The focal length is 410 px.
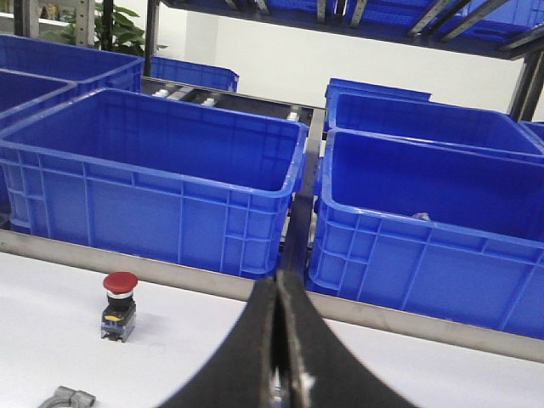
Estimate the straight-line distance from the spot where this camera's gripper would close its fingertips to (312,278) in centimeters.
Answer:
49.8

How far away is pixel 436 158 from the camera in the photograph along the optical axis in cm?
78.7

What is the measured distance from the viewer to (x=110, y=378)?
1.478 feet

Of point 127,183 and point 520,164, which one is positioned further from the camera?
point 520,164

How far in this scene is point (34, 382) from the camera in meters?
0.432

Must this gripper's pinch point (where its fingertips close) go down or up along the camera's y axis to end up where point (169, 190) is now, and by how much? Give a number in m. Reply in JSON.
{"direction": "up", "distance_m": 0.038}

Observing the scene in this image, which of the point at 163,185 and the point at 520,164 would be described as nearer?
the point at 163,185

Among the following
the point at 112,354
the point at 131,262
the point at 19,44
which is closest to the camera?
the point at 112,354

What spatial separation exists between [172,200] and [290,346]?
1.686 ft

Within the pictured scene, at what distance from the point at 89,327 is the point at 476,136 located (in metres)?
0.969

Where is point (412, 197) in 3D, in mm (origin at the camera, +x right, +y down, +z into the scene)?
(272, 5, 827)

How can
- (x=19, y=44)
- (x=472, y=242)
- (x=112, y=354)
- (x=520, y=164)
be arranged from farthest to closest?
1. (x=19, y=44)
2. (x=520, y=164)
3. (x=472, y=242)
4. (x=112, y=354)

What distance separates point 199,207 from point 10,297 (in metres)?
0.269

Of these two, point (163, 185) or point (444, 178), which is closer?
point (163, 185)

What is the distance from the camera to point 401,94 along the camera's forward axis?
68.36 inches

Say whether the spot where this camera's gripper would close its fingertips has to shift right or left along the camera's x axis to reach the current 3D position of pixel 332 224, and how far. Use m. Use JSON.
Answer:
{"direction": "right", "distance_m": 0.075}

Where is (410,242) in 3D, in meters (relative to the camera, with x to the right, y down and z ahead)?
(0.176, 0.062, 0.542)

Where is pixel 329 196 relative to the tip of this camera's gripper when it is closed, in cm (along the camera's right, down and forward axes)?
(7.2, -3.0, 43.9)

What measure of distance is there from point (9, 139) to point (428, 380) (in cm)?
65.8

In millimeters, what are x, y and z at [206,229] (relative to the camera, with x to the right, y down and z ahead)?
(-96, 48, 587)

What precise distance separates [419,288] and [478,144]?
63.5cm

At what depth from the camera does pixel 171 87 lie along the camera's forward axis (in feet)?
4.670

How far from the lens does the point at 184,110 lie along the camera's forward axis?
0.827 meters

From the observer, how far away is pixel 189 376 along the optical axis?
469mm

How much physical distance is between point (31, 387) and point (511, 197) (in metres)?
0.807

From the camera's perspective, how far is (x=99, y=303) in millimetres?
562

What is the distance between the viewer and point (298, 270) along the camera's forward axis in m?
0.623
